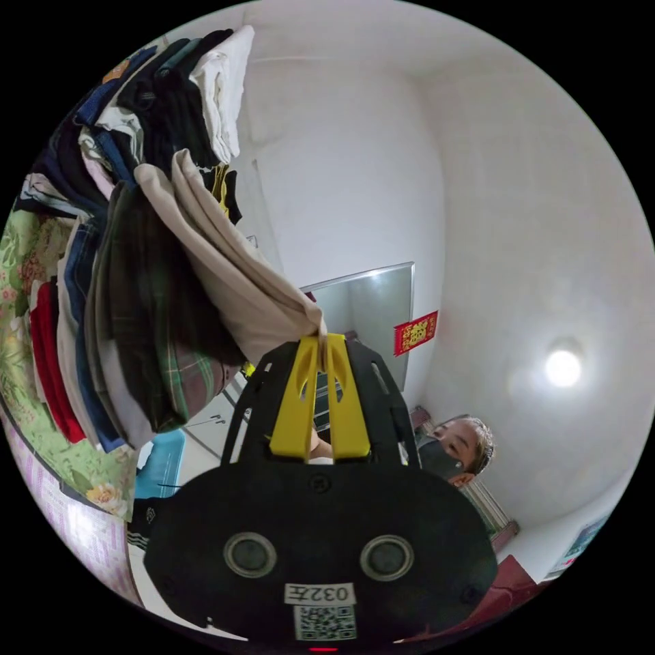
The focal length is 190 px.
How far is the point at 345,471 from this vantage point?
0.049 meters

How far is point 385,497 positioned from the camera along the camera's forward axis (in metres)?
0.042

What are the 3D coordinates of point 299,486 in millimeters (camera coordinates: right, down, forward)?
(-9, 44, 45)

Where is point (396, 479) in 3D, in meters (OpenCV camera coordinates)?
(0.021, 0.044, 0.046)

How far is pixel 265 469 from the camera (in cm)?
4.9

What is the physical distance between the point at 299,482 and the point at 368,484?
0.020 meters

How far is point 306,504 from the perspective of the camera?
0.133ft

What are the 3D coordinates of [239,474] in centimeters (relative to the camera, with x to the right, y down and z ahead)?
(-2.8, 4.3, 4.6)

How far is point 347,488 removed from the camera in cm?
4.5

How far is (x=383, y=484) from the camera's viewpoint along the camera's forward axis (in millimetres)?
45

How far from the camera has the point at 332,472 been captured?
0.161 ft

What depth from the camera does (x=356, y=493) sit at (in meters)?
0.043

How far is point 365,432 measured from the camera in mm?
67
